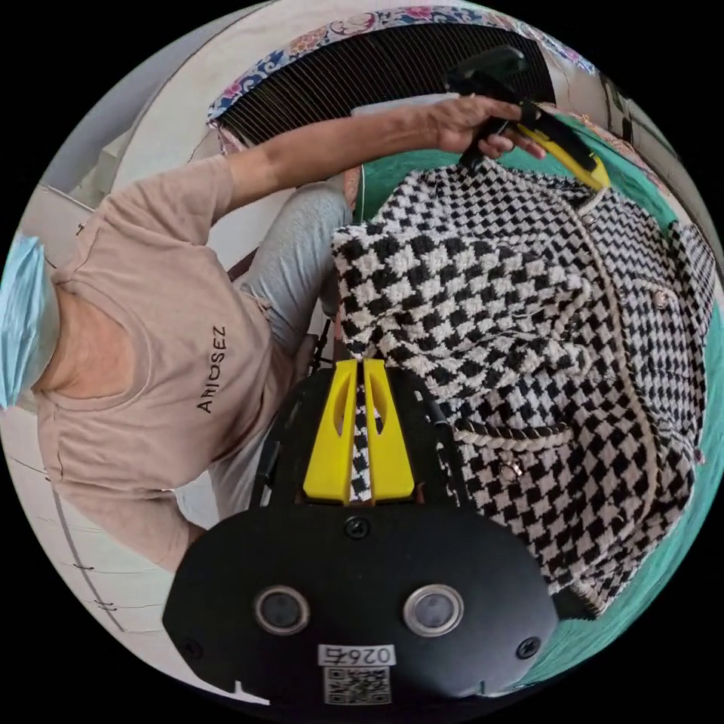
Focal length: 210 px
Input: Where along the depth axis is pixel x=360, y=204, counting from the camera in millimeters?
Output: Approx. 411 millimetres.
Input: How far is pixel x=291, y=272 away from pixel x=360, y=204 in millimeters?
Output: Approx. 246 millimetres.
Input: Could you estimate how far pixel x=291, y=272 is from the camera in millimeters?
Output: Approx. 371 millimetres.
